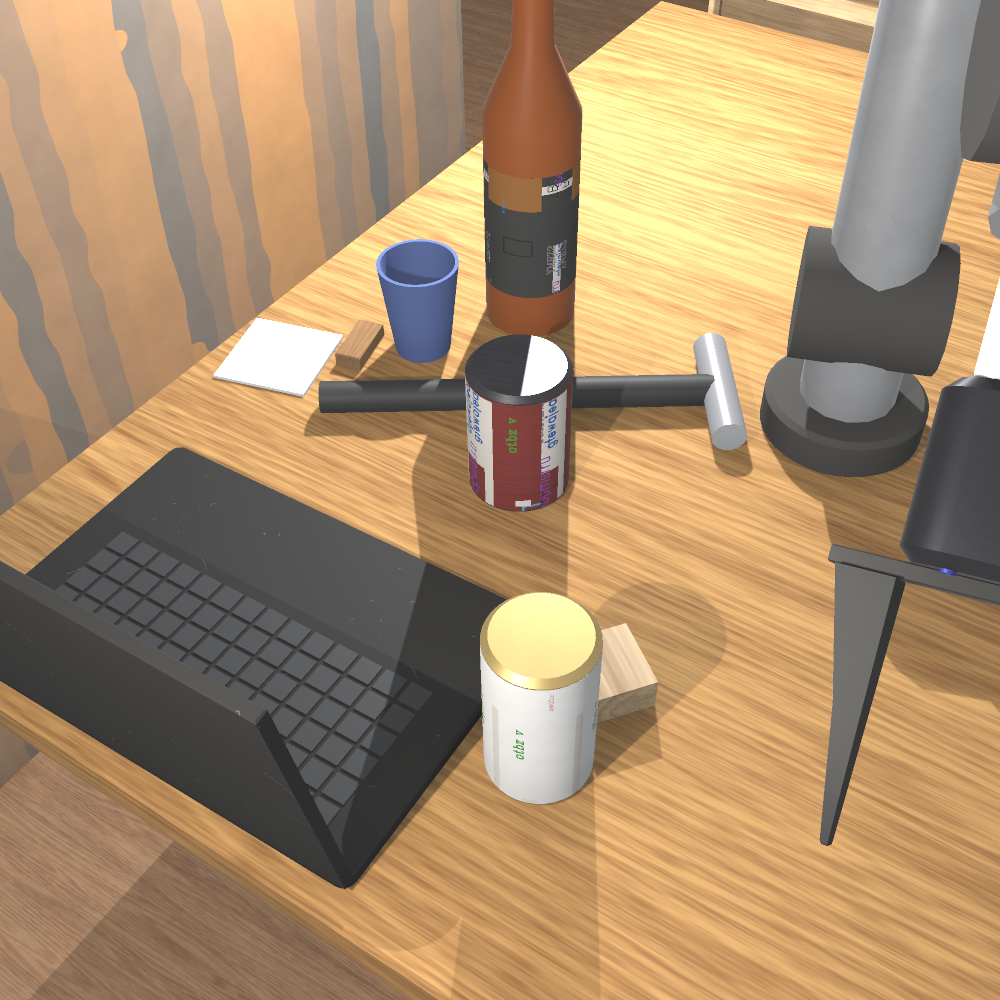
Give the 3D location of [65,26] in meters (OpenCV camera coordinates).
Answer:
(-0.405, -0.442, 1.140)

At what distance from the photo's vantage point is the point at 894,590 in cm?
39.7

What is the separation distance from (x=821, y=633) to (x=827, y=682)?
0.040 m

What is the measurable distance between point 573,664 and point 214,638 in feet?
0.886

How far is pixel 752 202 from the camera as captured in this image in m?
1.171

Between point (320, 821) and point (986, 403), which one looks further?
point (320, 821)

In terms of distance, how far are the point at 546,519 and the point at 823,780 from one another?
0.880 ft

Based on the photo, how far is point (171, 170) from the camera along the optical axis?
1.328m

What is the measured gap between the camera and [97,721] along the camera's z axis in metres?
0.704

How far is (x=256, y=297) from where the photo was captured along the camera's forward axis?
1538 mm

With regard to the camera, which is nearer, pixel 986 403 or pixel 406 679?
pixel 986 403

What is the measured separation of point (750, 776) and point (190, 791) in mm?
330

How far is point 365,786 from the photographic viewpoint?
0.715m

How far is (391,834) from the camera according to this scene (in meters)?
0.703

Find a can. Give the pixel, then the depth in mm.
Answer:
(540, 696), 637 mm

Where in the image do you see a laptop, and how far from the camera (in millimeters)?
[265, 631], 796 millimeters

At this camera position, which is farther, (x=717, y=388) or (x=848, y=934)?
(x=717, y=388)

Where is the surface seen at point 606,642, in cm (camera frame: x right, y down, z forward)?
(6.7, 9.0, 77.1)

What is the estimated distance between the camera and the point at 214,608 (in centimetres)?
80.9
